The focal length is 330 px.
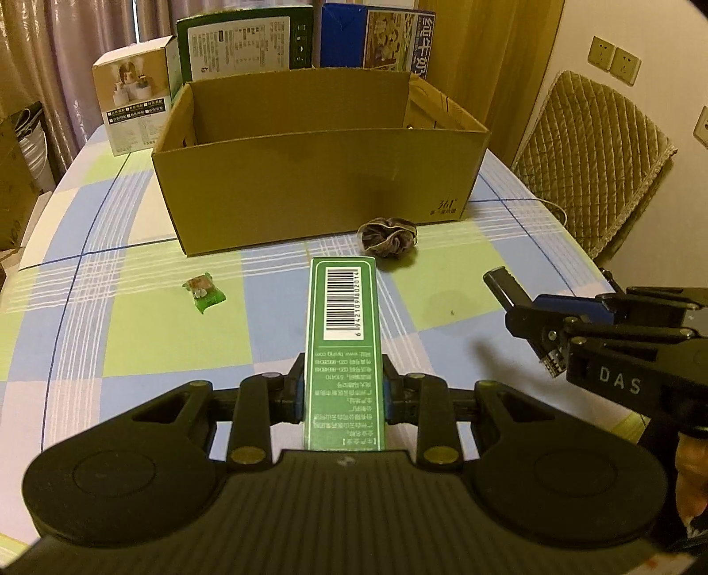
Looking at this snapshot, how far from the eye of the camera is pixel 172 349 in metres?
0.261

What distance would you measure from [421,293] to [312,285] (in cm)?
20.3

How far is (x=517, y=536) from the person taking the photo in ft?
0.116

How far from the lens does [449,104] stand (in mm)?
358

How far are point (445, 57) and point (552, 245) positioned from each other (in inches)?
23.13

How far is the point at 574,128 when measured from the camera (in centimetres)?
68.4

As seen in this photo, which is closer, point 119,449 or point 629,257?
point 119,449

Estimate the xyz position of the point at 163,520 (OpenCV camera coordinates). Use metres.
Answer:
(-0.030, 0.040, 0.037)

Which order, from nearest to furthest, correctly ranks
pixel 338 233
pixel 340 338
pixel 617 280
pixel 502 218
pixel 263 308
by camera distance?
1. pixel 340 338
2. pixel 263 308
3. pixel 338 233
4. pixel 502 218
5. pixel 617 280

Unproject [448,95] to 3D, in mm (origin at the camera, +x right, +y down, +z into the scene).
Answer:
(279, -503, 765)

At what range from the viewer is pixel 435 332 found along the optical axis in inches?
11.63

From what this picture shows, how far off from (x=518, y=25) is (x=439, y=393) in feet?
3.337

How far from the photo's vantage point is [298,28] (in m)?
0.377

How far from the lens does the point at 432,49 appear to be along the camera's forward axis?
64.9 cm

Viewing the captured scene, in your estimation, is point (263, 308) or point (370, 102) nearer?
point (263, 308)

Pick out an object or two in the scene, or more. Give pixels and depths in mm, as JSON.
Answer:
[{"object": "long green box", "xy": [343, 336], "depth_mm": 129}, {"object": "open cardboard box", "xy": [318, 190], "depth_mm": 311}, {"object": "green carton", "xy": [245, 40], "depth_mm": 370}, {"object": "white carton", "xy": [136, 95], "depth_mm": 394}, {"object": "brown hair scrunchie", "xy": [388, 236], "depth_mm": 326}, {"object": "small green candy packet", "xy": [204, 291], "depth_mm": 290}]

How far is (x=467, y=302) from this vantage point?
1.054 feet

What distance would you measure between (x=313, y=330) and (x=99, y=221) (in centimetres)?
40.8
